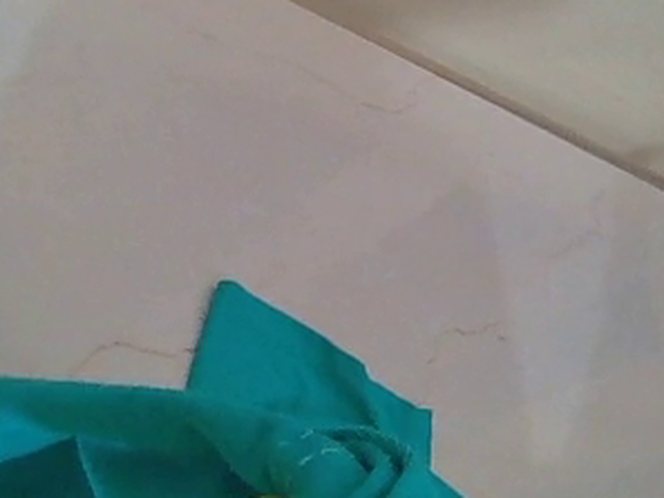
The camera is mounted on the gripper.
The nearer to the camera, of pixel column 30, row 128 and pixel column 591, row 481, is pixel column 30, row 128.
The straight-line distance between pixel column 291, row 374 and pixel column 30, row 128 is 18.2 cm.
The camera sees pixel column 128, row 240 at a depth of 43.6 cm.
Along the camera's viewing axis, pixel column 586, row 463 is 60.4 cm out.
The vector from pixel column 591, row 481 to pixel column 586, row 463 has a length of 1.2 cm.
